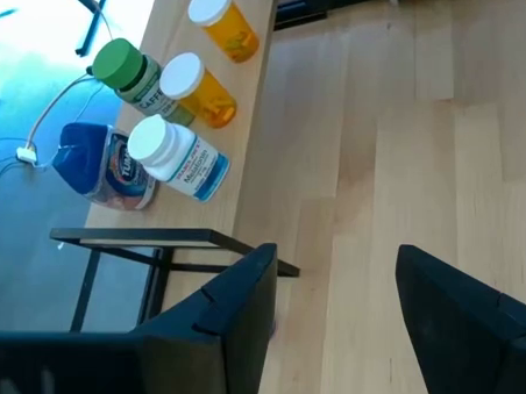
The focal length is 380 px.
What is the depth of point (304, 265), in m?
0.452
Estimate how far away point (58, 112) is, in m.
2.253
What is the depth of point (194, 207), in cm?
35.5
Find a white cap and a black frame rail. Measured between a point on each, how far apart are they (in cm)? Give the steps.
White cap: at (183, 71), depth ≈ 33.3 cm
Black frame rail: at (106, 241), depth ≈ 35.2 cm
Offset in the image plane ≈ 17.2 cm
Depth offset = 35.2 - 33.3 = 1.9 cm
Total distance = √(offset in the image plane² + depth offset²) = √(17.2² + 1.9²) = 17.3 cm
